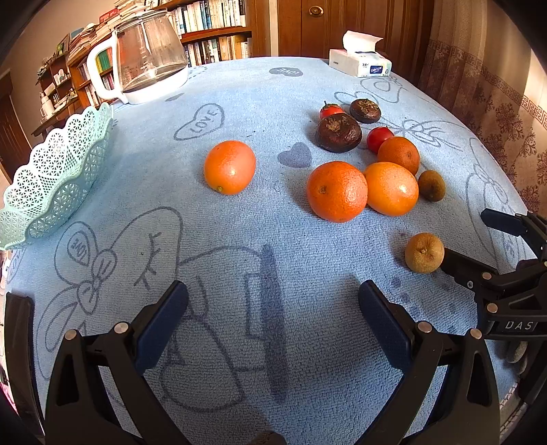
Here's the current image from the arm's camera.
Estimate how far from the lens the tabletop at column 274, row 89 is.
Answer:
About 265 millimeters from the camera.
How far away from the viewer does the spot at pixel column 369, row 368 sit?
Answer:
I'd estimate 81 millimeters.
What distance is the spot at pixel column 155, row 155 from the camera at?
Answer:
I'd estimate 187 millimeters.
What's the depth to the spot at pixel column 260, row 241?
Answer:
That's 129 millimeters.
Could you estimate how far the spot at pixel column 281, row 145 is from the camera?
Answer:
Around 185 millimeters.
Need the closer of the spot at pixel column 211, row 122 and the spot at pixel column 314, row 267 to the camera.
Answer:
The spot at pixel column 314, row 267 is the nearer one.
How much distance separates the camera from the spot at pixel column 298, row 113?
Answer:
223 millimeters, roughly.
